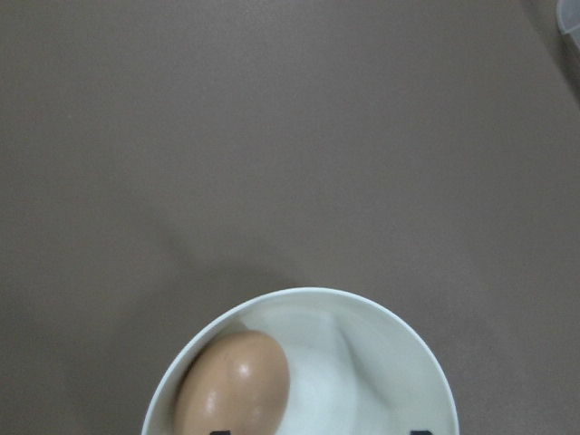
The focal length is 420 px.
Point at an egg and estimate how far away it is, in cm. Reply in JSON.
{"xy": [234, 389], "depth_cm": 16.1}
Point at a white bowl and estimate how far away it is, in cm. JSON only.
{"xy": [365, 375], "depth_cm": 19.9}
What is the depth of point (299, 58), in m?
0.213
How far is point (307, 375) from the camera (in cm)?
19.9
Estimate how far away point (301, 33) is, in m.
0.214
